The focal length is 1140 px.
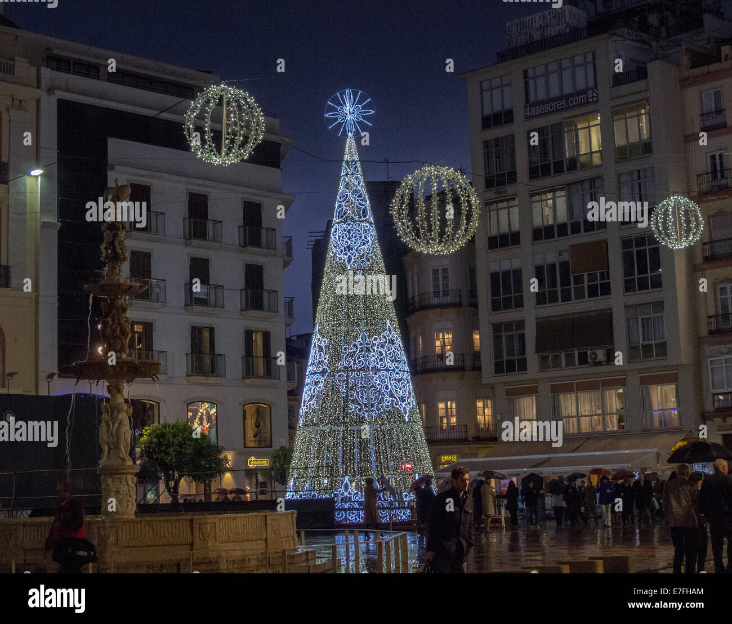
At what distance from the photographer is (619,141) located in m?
44.9

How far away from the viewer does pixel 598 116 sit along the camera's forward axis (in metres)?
45.8

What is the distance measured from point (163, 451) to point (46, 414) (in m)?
9.08

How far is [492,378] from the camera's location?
1886 inches

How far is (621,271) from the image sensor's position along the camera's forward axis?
44.2m

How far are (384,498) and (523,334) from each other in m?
18.6

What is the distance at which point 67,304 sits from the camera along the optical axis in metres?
37.1

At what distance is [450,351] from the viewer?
51.0m

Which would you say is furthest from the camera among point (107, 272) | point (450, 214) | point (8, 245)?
point (8, 245)

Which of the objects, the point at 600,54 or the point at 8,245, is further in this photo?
the point at 600,54

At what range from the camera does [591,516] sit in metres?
37.0

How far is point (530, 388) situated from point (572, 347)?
306cm

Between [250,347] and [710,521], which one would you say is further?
[250,347]

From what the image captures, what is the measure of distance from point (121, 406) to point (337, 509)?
1190cm

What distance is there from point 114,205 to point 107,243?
655mm

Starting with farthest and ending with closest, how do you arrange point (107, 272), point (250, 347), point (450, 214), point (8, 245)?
point (250, 347), point (8, 245), point (450, 214), point (107, 272)

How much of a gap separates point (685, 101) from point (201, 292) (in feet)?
66.7

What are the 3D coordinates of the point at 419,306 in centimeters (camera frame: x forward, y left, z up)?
(5259, -247, 27)

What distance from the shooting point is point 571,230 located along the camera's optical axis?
46.0 metres

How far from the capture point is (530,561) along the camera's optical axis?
19.5m

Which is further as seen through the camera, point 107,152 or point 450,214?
point 107,152

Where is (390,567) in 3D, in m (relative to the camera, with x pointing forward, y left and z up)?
(15.67, -0.34, -3.53)

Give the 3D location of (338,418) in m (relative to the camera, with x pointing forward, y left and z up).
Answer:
(30.39, 0.75, -2.86)
